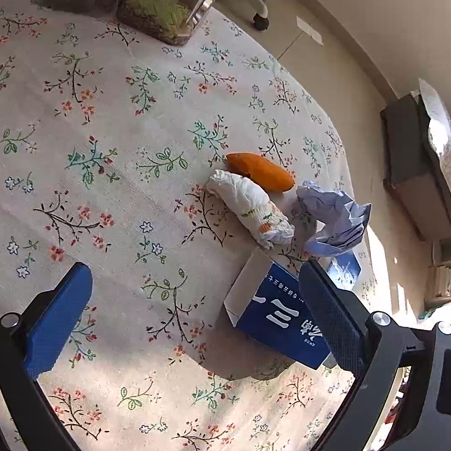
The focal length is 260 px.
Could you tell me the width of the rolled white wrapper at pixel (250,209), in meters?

0.032 meters

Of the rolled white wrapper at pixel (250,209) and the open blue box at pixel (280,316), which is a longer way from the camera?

The rolled white wrapper

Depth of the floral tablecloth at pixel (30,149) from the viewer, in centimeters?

17.1 centimeters

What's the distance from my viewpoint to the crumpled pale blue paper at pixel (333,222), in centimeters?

22.0 centimeters

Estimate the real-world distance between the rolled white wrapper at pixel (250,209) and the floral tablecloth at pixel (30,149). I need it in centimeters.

17.9 centimeters

